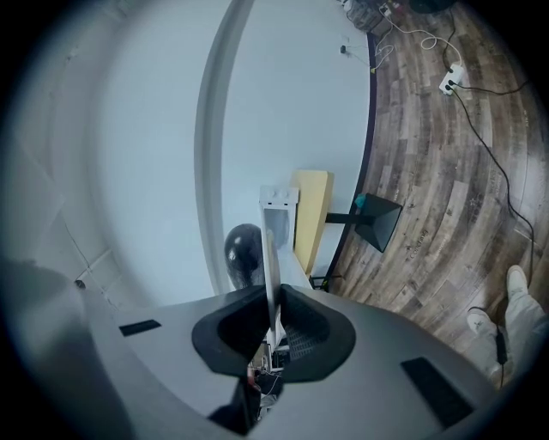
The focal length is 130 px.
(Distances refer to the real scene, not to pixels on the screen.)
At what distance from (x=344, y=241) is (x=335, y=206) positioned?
49.0cm

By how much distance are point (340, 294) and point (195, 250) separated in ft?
5.52

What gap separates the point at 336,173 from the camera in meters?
1.08

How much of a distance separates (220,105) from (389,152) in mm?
1420

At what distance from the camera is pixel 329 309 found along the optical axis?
64mm

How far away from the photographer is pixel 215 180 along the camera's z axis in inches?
39.72

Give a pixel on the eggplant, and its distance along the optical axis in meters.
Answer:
[244, 253], 0.111 meters

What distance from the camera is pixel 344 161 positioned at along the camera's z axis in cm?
104.0

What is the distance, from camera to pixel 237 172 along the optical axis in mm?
1002

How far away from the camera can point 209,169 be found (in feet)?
3.17

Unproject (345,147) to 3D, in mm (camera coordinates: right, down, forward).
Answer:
(607, -635, 990)

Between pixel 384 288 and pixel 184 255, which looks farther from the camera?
pixel 184 255

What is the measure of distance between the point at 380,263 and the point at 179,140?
6.023 ft

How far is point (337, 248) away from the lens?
4.754 ft

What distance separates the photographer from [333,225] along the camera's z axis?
4.333ft

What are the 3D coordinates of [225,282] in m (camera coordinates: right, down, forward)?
(-0.645, 0.789, 1.464)

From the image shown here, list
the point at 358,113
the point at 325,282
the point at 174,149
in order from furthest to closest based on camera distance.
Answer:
the point at 325,282, the point at 358,113, the point at 174,149

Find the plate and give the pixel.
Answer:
(269,266)

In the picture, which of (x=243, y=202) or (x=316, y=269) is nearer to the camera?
(x=243, y=202)
